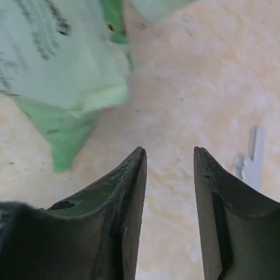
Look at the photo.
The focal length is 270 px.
How far ahead of the fingertips is the bag seen at <39, 36>, measured along the gripper's pointing direction, in meters?

0.073

distance left right from fingers to the bag seen at <39, 36>, in meters? Positive means right.

-0.087

